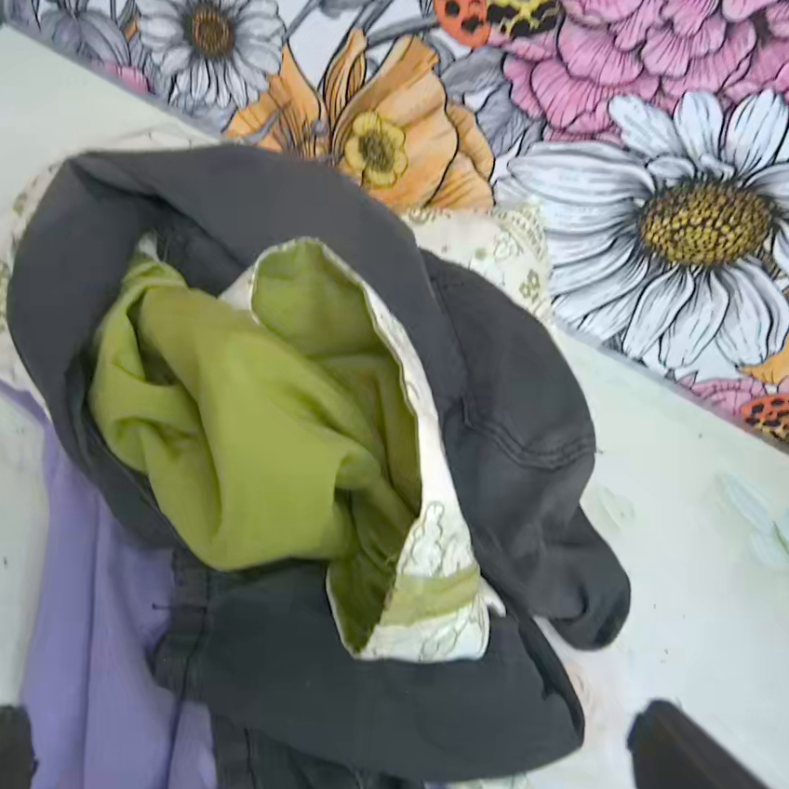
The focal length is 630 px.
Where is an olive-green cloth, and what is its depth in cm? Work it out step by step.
Pixel: (260, 420)
Opposite edges: (204, 293), (358, 652)
Span in the image = sqrt((358 - 204)**2 + (652 - 293)**2) = 391 px
Actual span ~ 14.3 cm
Distance = focal length * actual span / span in the image = 630 * 14.3 / 391 = 23.0 cm
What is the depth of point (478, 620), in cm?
26.2
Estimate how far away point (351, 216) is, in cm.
35.3
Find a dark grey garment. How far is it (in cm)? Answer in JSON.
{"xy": [428, 722], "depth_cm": 26.4}
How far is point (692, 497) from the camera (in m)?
0.530
